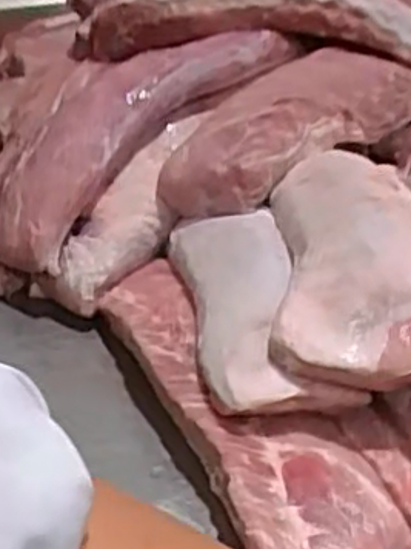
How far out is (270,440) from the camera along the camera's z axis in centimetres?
71.2

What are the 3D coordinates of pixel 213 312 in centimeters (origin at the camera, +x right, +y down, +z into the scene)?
(0.7, 3.3, 80.1)

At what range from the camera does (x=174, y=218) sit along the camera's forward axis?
0.991 m

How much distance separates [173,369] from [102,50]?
48.0cm

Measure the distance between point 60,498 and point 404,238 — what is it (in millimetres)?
549

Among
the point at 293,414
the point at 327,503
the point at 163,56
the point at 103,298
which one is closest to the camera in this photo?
the point at 327,503

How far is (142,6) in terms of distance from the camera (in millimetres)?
1091

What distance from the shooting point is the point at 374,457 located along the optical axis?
0.708 metres

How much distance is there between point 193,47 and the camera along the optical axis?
3.561 ft

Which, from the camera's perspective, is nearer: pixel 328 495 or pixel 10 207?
pixel 328 495

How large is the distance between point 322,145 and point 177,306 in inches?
10.22

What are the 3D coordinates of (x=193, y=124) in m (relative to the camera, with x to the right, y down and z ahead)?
(-0.014, -0.162, 1.044)

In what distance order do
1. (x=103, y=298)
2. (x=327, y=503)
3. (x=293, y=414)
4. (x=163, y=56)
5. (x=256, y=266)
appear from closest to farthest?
1. (x=327, y=503)
2. (x=293, y=414)
3. (x=256, y=266)
4. (x=103, y=298)
5. (x=163, y=56)

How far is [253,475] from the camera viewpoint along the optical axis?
68.7 centimetres

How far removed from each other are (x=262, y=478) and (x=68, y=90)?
0.572 m

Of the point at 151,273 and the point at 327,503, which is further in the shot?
the point at 151,273

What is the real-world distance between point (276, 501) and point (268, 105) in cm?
48.0

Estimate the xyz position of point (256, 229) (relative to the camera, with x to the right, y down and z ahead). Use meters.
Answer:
(0.048, -0.042, 0.898)

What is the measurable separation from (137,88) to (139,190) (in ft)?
0.344

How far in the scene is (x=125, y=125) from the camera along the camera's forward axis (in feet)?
3.258

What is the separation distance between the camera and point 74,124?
1.001 meters

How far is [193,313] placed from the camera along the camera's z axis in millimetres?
855

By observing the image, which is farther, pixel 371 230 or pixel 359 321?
pixel 371 230
